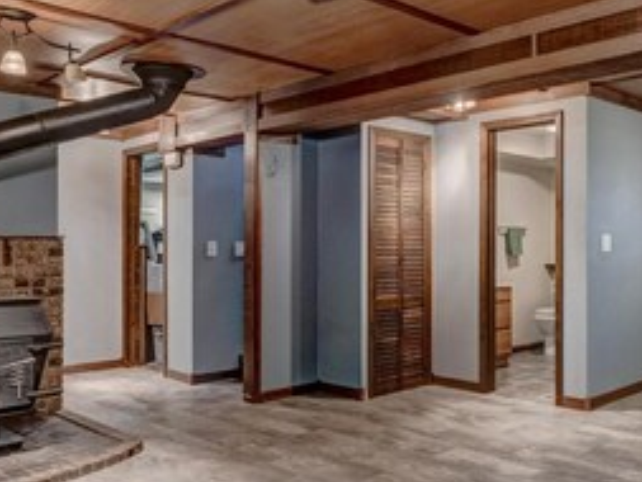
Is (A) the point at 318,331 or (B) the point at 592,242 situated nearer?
(B) the point at 592,242

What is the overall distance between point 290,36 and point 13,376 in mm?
2418

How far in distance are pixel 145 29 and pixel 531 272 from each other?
228 inches

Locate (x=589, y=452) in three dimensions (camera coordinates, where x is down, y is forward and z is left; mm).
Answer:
(1240, 3978, -1581)

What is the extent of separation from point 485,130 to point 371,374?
84.8 inches

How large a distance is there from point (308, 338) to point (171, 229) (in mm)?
1789

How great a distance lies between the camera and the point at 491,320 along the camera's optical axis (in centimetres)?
579

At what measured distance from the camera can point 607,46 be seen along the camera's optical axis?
3.19 m

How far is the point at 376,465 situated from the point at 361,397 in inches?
66.7

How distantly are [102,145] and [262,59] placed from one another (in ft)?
10.8

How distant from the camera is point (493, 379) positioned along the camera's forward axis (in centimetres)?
579

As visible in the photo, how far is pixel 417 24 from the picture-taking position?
146 inches

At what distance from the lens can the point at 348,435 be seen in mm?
4660

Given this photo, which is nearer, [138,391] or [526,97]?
[526,97]

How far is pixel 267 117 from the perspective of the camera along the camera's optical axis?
553 cm

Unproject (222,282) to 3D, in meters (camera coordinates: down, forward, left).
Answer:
(0.39, 6.92, 0.84)

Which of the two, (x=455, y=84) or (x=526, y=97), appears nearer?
(x=455, y=84)

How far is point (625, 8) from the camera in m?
3.12

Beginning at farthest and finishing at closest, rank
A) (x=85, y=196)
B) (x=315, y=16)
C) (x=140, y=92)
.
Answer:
(x=85, y=196) > (x=140, y=92) > (x=315, y=16)

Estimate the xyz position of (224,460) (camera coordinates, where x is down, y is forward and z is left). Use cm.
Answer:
(125, 425, 51)

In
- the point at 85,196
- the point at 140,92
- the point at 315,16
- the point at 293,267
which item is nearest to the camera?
the point at 315,16

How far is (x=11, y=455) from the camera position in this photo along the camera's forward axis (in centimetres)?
437

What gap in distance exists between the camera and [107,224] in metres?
7.44
